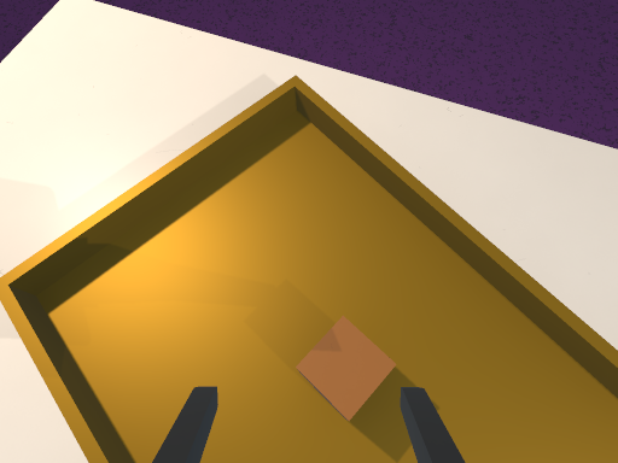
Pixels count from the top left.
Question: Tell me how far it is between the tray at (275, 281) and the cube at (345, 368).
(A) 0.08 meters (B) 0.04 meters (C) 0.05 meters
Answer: (C) 0.05 meters

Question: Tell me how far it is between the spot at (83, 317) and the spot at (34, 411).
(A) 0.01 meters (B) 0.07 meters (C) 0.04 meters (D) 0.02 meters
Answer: (C) 0.04 meters

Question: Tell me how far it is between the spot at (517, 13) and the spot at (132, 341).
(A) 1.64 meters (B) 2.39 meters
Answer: (A) 1.64 meters

